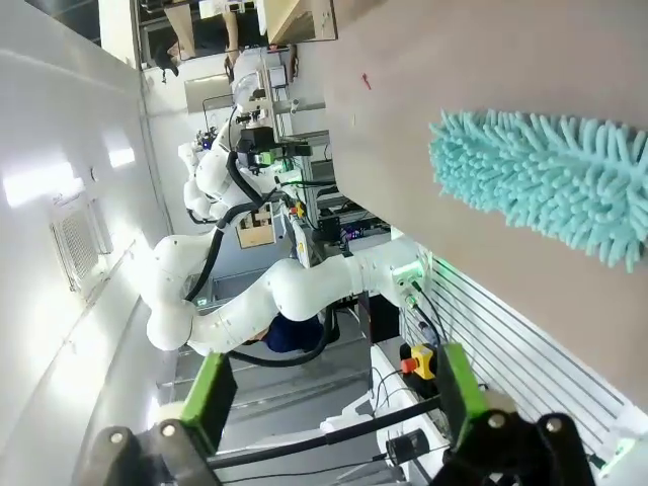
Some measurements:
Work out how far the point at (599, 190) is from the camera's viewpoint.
The depth is 21 cm.
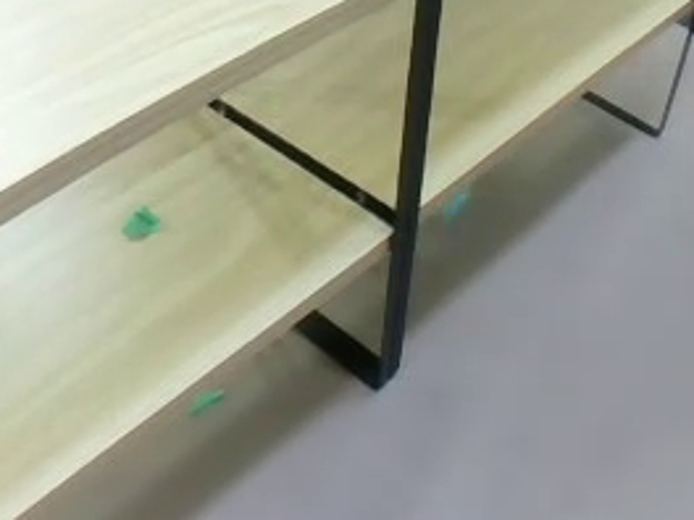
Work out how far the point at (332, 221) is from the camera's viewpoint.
The depth is 63 cm.
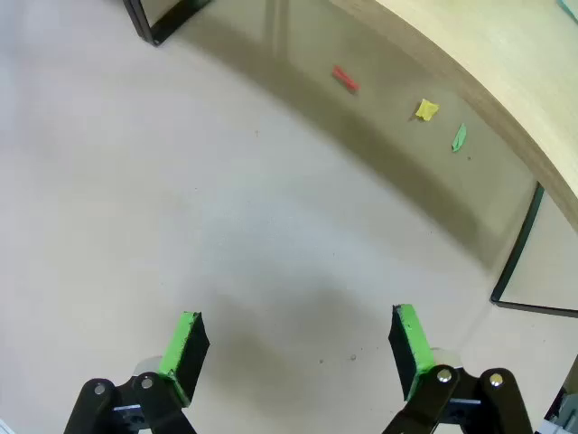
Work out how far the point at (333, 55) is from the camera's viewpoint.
The depth is 27 cm.
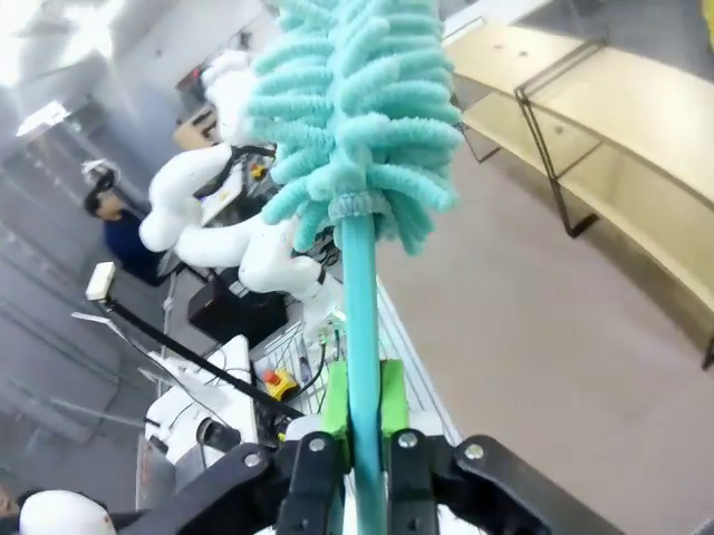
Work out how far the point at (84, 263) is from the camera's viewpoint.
The depth is 361 cm.
